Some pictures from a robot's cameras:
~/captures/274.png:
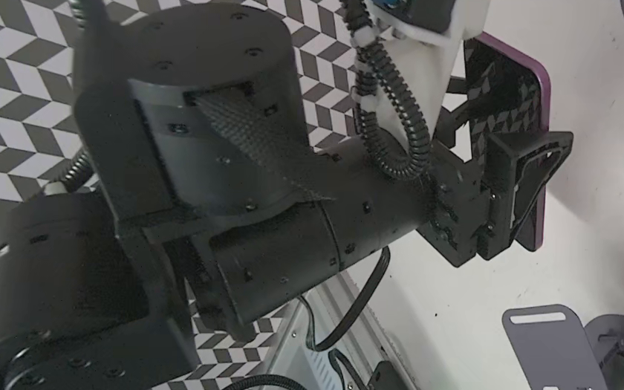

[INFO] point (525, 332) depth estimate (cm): 28.4
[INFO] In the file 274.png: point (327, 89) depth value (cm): 62.6
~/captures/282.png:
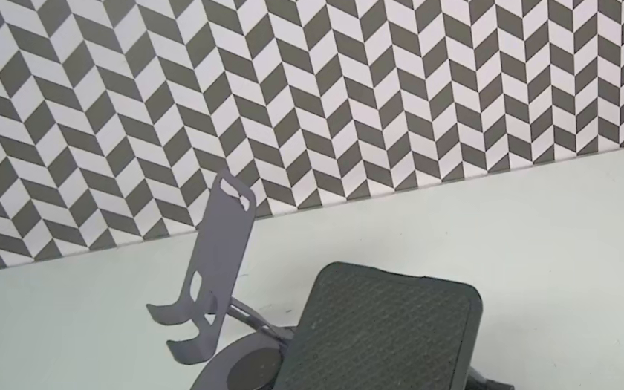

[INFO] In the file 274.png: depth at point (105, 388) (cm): 22.4
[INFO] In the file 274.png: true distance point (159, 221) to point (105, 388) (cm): 6.5
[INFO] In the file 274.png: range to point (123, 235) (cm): 20.6
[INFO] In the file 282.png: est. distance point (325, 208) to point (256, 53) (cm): 14.4
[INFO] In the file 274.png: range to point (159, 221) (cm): 20.6
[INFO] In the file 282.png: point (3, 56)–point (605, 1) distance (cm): 52.4
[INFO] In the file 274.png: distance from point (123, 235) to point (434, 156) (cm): 13.6
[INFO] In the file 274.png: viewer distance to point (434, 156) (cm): 25.1
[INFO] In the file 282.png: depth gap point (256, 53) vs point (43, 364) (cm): 6.5
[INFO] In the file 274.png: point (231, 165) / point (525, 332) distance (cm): 20.1
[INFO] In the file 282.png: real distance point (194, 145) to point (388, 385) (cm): 39.9
